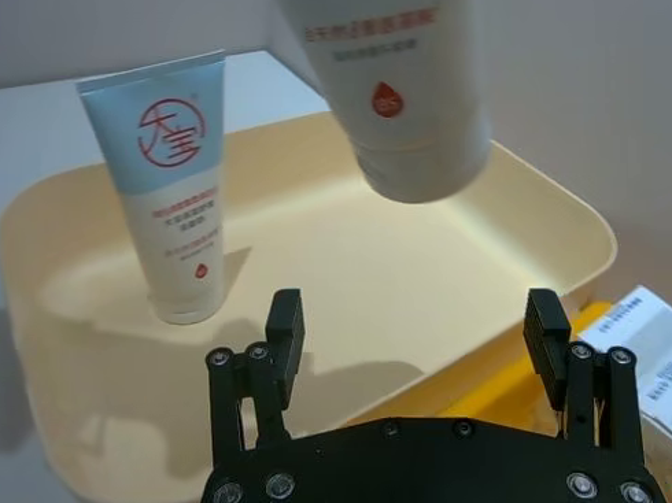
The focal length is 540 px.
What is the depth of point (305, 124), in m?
0.45
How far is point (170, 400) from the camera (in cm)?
31.6
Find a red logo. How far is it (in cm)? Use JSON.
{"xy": [170, 124], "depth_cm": 28.7}
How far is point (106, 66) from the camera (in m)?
0.69
